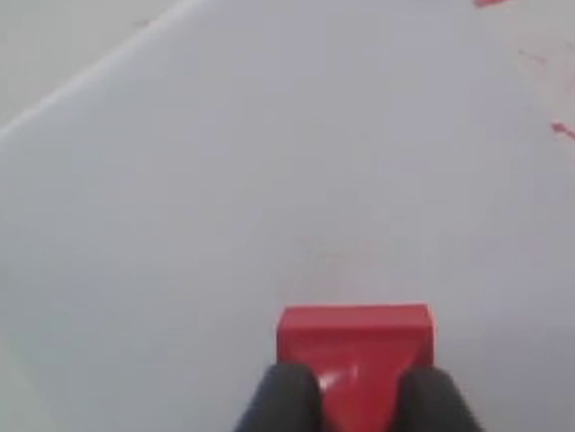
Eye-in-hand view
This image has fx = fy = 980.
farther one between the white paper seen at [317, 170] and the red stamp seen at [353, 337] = white paper
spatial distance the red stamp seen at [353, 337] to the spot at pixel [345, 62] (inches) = 2.7
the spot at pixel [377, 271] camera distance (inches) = 7.0
